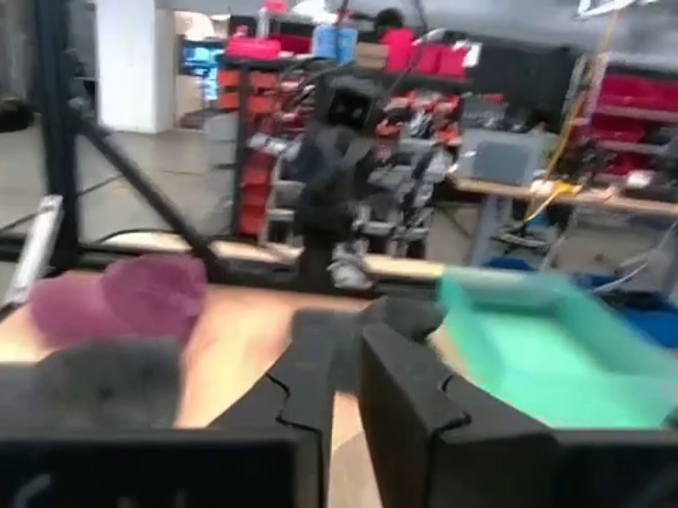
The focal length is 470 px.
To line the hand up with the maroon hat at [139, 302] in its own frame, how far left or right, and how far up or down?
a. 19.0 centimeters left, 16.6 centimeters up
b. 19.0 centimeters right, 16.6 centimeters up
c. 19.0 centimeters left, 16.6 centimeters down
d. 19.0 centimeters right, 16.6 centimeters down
c.
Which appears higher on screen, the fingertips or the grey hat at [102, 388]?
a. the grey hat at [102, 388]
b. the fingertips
b.
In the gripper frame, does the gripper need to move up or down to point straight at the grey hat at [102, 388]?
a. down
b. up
a.
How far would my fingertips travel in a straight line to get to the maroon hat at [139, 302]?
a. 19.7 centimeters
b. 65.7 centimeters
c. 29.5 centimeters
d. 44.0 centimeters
d.
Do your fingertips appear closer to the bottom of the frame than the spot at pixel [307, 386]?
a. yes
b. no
b.
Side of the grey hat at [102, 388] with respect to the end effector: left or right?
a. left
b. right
a.
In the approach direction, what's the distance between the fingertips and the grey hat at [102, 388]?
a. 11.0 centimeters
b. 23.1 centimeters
b.
